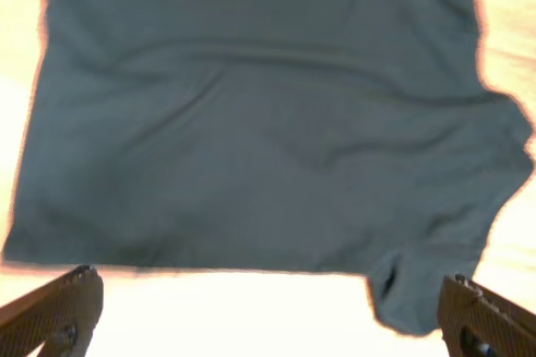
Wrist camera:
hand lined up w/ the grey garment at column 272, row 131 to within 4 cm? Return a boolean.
false

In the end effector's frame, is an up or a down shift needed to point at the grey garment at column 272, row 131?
down

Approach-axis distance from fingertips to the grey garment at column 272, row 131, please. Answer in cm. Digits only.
32.1

